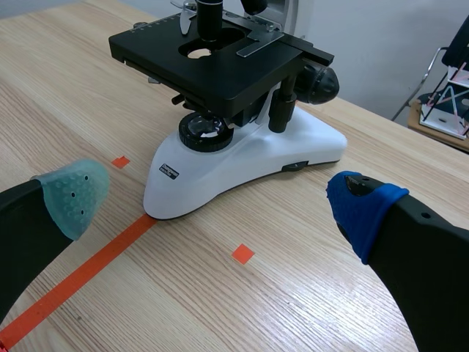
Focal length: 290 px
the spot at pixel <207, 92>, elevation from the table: 184 millimetres
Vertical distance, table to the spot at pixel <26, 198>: 236 millimetres
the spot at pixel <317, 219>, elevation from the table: 0 millimetres
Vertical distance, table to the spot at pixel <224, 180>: 37 millimetres
